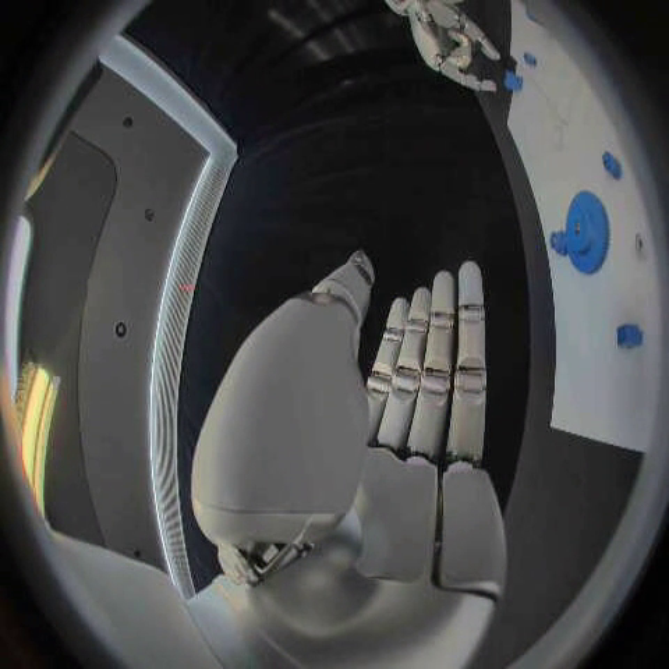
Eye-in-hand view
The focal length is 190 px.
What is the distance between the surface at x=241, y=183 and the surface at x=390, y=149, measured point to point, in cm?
About 96.9 centimeters
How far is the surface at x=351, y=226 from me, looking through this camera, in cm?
About 64.1 centimeters
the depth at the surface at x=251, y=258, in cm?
About 82.3 centimeters
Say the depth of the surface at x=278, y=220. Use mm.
About 797 millimeters
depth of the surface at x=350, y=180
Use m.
About 0.680 meters
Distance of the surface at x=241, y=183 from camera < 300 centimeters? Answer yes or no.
Yes
